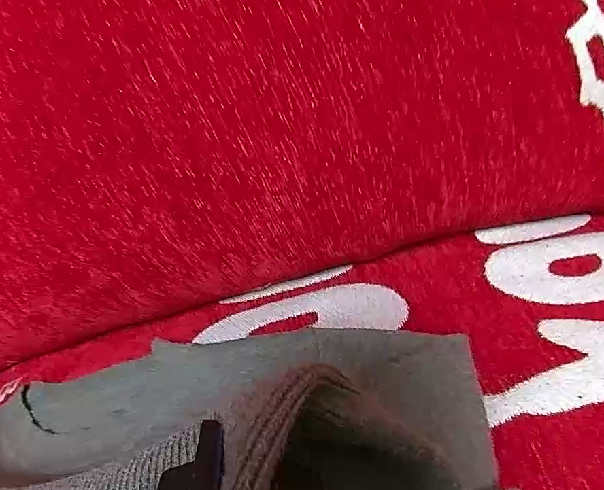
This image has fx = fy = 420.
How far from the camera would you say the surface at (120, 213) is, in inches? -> ~8.4 inches.
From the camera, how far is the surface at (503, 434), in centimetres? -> ~16.0 centimetres.
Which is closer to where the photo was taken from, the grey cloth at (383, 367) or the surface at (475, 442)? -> The surface at (475, 442).
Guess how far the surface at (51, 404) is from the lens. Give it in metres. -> ~0.249 metres.
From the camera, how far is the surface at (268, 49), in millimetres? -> ~182 millimetres.
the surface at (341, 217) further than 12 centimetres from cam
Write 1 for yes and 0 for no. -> 1
